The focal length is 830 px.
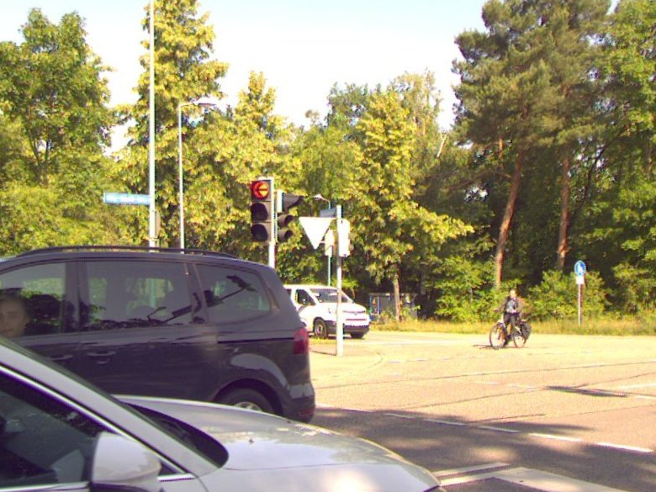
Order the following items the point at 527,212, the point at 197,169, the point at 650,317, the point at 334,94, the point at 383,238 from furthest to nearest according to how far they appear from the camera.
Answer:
the point at 334,94, the point at 527,212, the point at 383,238, the point at 650,317, the point at 197,169

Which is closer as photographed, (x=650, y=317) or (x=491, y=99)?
(x=650, y=317)

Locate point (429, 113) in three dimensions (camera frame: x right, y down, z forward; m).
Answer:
(5.89, -7.73, 51.63)

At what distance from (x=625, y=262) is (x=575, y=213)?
43.7 ft

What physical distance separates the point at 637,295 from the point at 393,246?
1062 cm

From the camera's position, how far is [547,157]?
46.9 meters

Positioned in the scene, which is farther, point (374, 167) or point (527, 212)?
point (527, 212)

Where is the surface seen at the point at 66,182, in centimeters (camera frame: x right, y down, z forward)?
(-724, -169, 2210)

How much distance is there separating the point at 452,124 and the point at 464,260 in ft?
22.3

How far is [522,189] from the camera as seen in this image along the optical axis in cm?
5044

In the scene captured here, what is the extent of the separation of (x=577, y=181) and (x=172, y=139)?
2874 centimetres

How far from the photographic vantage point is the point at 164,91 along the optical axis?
29313 millimetres

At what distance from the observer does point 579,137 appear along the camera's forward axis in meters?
45.4

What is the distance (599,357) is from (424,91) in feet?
122

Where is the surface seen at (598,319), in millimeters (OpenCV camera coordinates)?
(10822, 2902, 35798)

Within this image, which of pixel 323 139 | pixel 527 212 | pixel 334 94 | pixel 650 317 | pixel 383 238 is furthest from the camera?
pixel 334 94

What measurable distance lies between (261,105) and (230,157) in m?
17.8

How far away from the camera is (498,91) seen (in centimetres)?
3849

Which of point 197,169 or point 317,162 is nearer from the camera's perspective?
point 197,169

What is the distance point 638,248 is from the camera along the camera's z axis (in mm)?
40835

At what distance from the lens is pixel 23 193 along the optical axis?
2042cm

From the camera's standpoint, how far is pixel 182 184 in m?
30.4

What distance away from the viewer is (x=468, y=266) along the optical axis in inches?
1727
